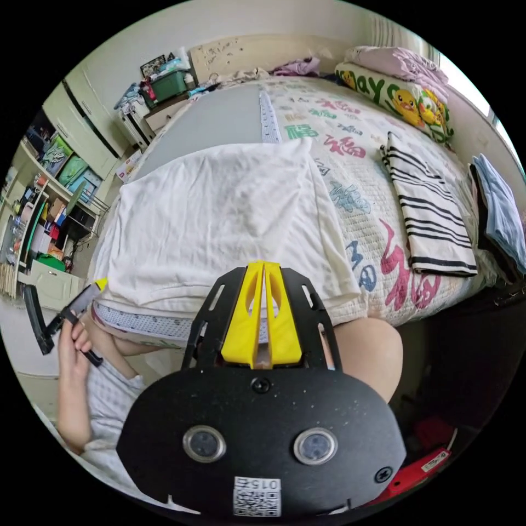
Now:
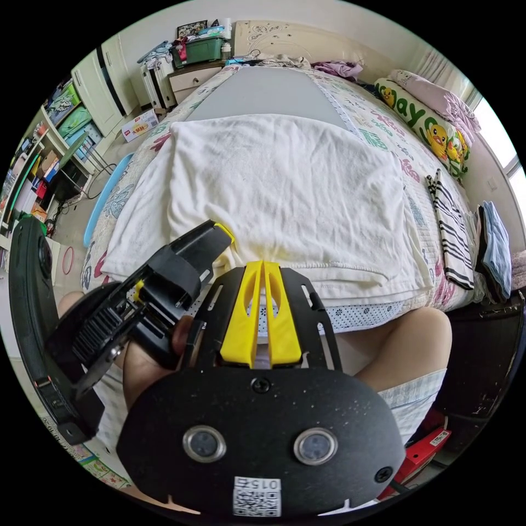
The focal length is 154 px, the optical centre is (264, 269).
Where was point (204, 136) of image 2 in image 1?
[133, 196]
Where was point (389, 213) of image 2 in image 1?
[261, 215]
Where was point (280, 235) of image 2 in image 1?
[154, 268]
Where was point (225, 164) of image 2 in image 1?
[135, 221]
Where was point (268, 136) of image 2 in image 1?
[161, 186]
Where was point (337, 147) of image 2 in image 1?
[214, 168]
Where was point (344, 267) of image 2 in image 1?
[193, 286]
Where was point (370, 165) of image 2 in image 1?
[245, 170]
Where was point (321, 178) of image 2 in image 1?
[193, 207]
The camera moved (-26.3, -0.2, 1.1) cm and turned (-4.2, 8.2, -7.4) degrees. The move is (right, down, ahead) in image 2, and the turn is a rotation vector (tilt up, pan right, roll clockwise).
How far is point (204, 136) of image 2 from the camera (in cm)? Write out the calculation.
In image 1: (133, 196)
Lens distortion: too large to triangulate
Depth by eye: about 23.8 cm
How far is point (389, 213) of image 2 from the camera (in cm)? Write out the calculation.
In image 1: (261, 215)
Lens distortion: too large to triangulate
Depth by eye: about 22.5 cm
